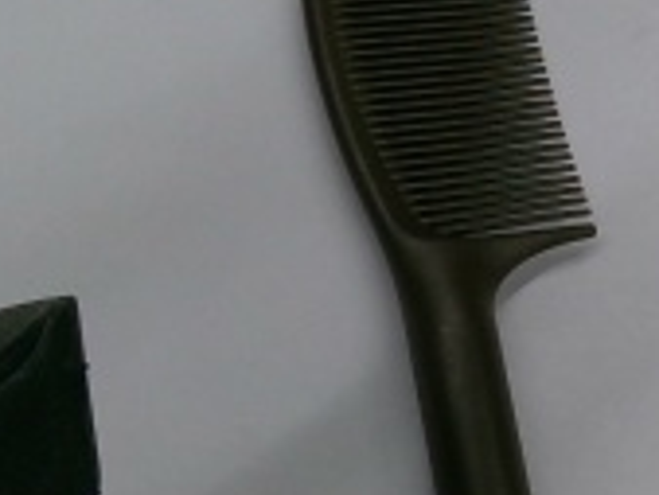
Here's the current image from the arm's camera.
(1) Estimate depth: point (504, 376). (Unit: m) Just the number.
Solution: 0.170
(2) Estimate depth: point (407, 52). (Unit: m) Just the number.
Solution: 0.192
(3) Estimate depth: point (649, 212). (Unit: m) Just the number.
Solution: 0.187
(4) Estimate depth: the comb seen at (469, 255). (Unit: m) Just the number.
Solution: 0.175
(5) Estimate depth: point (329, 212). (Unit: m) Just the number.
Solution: 0.189
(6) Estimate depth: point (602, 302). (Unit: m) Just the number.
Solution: 0.182
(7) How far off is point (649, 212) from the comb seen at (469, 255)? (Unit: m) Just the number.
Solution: 0.046
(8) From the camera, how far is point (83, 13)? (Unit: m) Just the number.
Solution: 0.202
